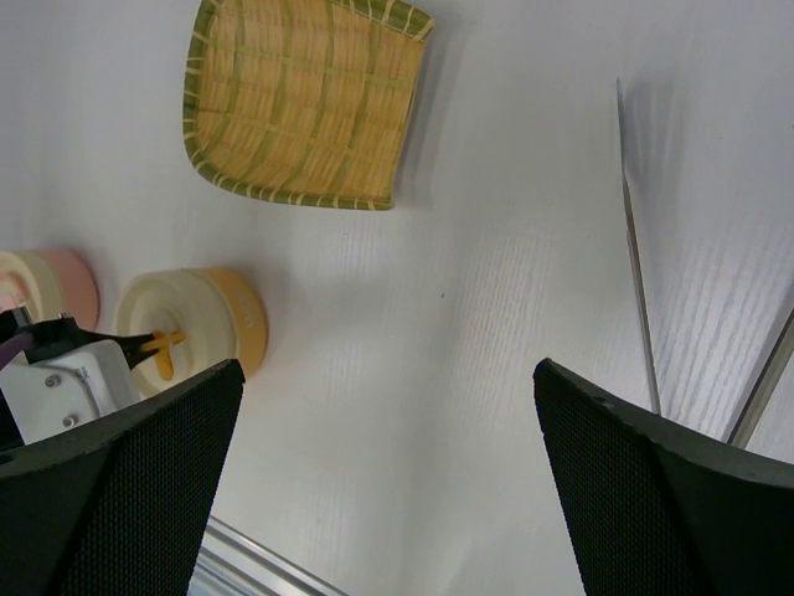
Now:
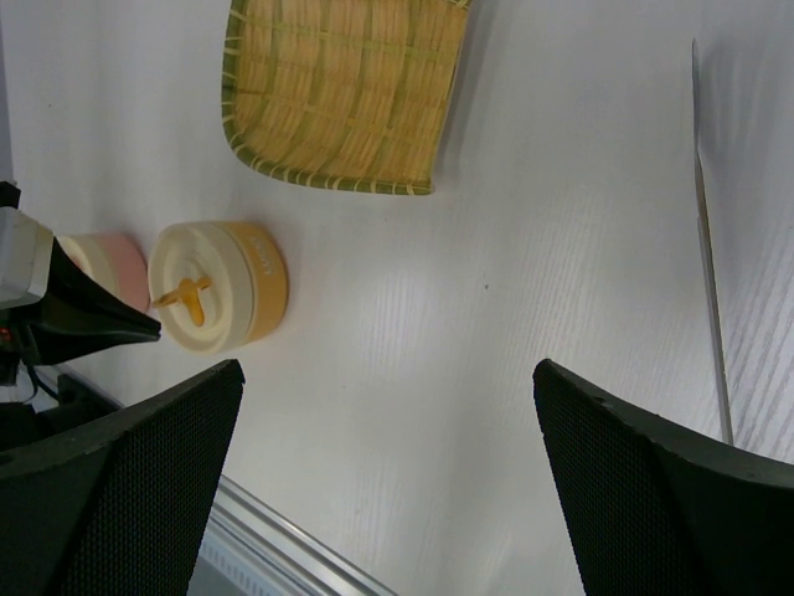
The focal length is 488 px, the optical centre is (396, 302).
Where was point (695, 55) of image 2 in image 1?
[619, 91]
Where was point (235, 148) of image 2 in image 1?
[196, 164]
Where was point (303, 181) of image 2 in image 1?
[266, 197]
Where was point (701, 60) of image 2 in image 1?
[624, 96]
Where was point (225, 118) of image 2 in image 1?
[186, 135]
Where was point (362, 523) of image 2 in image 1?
[324, 533]
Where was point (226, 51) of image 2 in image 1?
[188, 71]
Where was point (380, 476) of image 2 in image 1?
[341, 484]
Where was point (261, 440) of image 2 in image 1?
hidden
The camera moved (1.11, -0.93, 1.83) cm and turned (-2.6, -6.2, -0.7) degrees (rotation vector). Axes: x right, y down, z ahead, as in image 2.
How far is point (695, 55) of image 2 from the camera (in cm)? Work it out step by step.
Match in image 1: (619, 91)
Lens distortion: small
With the camera's turn undone = (619, 91) rotated by (2.6, 6.2, 0.7) degrees = (695, 54)
Disparity in y = 54 - 55 = -1 px, too small to triangulate
Depth ≈ 24.8 cm
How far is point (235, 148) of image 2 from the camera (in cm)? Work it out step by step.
Match in image 1: (196, 164)
Lens distortion: small
With the camera's turn undone = (196, 164) rotated by (2.6, 6.2, 0.7) degrees = (255, 143)
Disparity in x = 255 - 235 = 20 px
Pixels from centre = 255 - 396 = -141 px
Depth = (focal length × move right - pixels from centre × move ahead) / disparity = (488 × 1.11 - (-141) × 1.83) / 20 = (541.68 - (-258.03)) / 20 = 799.71 / 20 = 40.0 cm
